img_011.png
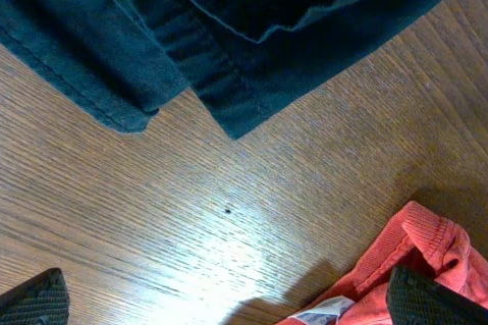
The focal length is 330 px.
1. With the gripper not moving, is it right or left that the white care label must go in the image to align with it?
left
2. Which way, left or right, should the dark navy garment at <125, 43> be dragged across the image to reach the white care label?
right
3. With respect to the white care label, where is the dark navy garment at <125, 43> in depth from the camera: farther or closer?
closer
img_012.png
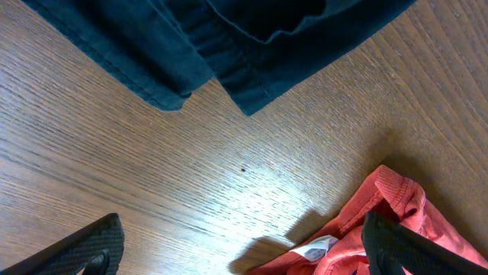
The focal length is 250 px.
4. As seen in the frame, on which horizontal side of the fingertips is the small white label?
right
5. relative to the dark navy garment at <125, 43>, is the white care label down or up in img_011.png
down
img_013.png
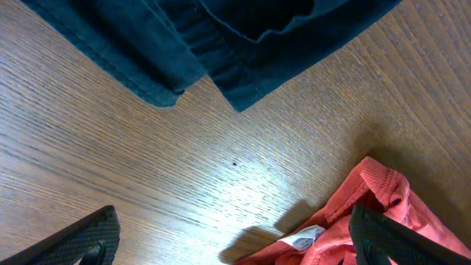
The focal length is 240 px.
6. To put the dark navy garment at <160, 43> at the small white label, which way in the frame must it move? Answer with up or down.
down
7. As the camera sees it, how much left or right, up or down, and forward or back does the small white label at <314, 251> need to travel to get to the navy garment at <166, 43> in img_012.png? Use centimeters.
left: 8.6, up: 12.7, back: 11.3
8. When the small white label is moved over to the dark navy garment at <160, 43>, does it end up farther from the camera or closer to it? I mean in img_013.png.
closer
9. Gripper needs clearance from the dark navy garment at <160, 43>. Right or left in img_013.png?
right
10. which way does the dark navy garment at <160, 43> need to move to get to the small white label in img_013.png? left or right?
right
